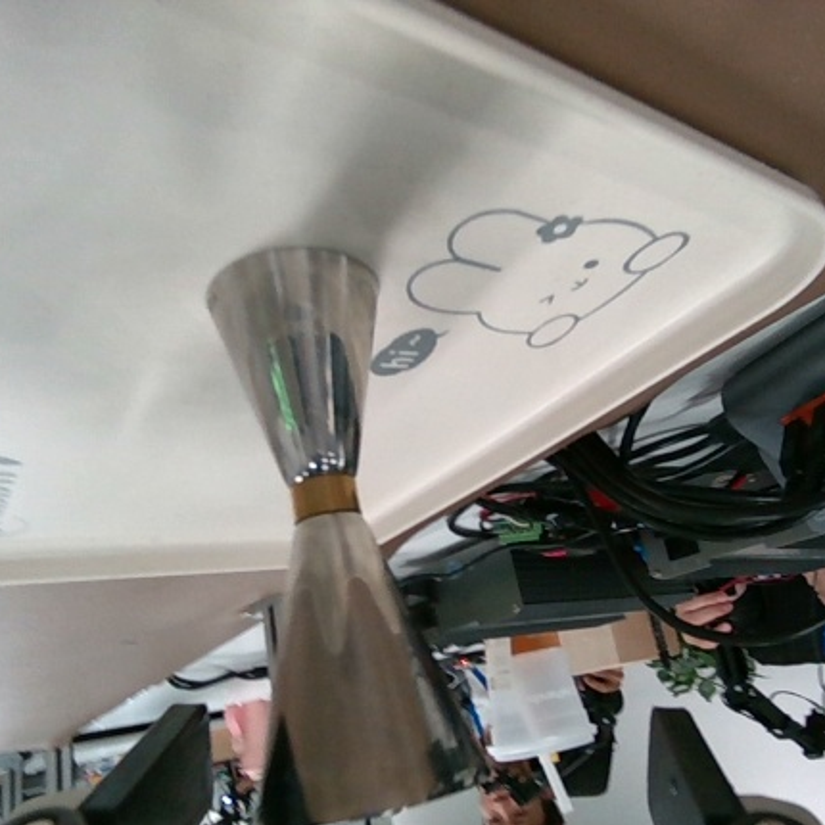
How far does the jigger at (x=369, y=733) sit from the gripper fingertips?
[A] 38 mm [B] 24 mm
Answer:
A
